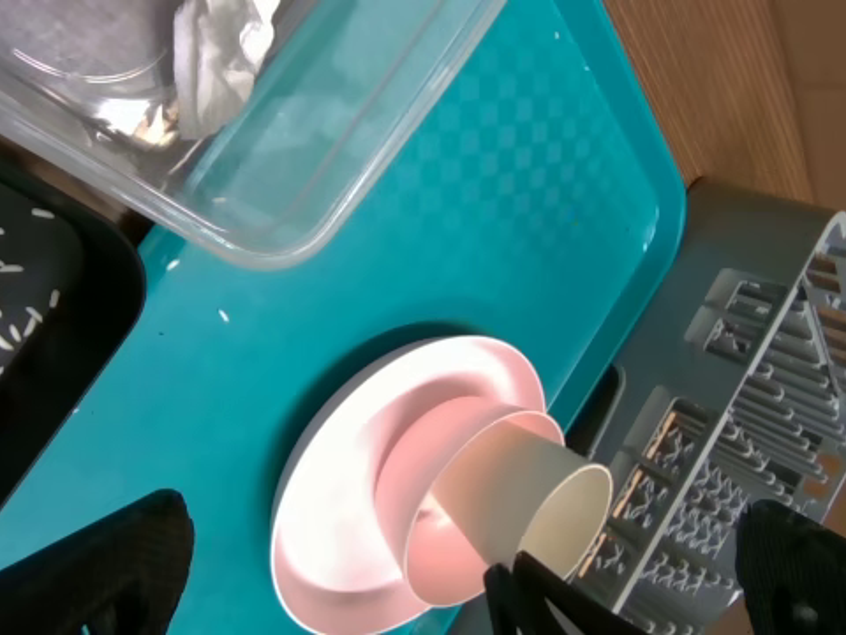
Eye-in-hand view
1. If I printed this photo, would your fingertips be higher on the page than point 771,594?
Yep.
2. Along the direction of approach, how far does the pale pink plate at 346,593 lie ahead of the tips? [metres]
Something like 0.15 m.
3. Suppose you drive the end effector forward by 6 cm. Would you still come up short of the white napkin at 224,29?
yep
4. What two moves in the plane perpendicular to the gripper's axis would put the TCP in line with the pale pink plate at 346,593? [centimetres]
The gripper should go 7 cm left and 21 cm down.
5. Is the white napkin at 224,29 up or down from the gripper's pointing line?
To aim directly at the white napkin at 224,29, the end effector must shift, in its own frame, up.
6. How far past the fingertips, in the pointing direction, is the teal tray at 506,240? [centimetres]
24 cm in the pointing direction.
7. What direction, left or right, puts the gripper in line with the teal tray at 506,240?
Confirmed: right.
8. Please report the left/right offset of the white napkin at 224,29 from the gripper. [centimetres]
Roughly 7 cm left.
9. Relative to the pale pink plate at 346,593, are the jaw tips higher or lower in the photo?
The jaw tips are higher in the photo.
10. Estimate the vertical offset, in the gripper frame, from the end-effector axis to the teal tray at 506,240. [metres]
The TCP, moving up or down in the tool frame to center on the teal tray at 506,240, needs to go 0.03 m down.
